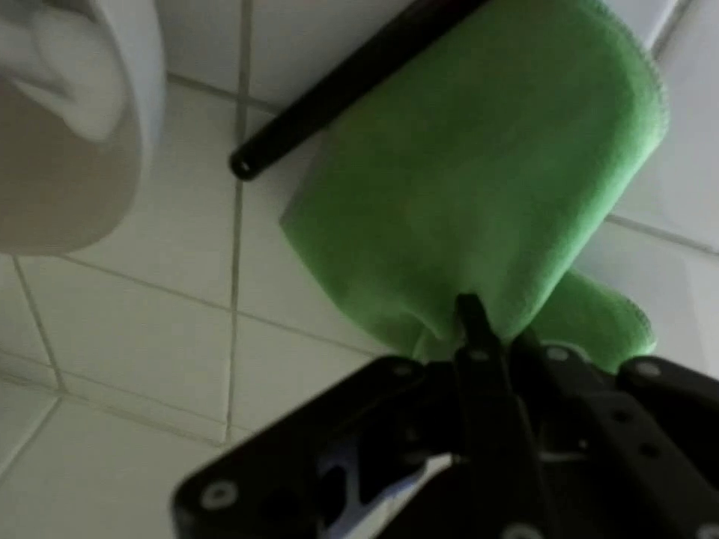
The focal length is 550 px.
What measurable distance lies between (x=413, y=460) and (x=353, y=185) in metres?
0.08

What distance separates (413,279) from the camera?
161mm

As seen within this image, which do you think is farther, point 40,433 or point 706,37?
point 40,433

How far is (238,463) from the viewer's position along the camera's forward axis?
0.306ft

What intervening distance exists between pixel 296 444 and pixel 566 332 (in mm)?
107

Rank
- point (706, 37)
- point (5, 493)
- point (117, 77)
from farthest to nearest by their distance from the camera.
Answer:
point (5, 493), point (117, 77), point (706, 37)

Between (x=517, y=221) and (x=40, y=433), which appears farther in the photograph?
(x=40, y=433)

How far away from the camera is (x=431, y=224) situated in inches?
6.10

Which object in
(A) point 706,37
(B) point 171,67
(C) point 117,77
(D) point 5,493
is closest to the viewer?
(A) point 706,37

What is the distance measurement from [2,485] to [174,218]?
0.23m

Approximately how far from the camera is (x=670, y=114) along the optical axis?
0.488ft

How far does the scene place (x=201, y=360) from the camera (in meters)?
0.30

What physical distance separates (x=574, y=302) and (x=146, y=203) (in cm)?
16.9

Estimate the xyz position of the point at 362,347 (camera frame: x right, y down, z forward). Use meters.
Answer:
(0.002, 0.036, 0.255)

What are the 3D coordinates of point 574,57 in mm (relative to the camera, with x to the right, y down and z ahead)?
(52, -52, 131)

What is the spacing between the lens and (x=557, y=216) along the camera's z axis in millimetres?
138

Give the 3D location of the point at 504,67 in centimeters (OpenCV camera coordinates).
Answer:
(3.7, -5.2, 13.9)

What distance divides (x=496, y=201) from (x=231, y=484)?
9.5 centimetres

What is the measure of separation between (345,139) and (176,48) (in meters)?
0.06

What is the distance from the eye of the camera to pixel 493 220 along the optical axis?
146mm

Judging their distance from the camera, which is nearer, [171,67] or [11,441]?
[171,67]

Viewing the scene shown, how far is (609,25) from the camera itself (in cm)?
13.0

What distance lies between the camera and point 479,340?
13.4 cm
